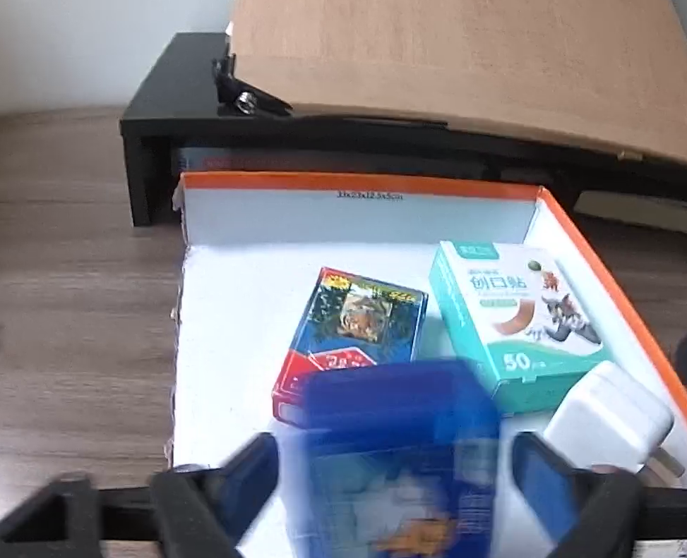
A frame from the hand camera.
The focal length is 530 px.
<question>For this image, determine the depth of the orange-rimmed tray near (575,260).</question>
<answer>28.2 centimeters</answer>
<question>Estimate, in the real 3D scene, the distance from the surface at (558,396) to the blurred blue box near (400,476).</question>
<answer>14.3 centimeters</answer>
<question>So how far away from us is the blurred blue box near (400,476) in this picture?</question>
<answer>11.3 centimeters</answer>
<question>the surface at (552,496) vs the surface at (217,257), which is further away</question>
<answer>the surface at (217,257)</answer>
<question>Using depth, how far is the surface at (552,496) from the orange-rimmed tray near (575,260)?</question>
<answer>21.3 centimeters</answer>
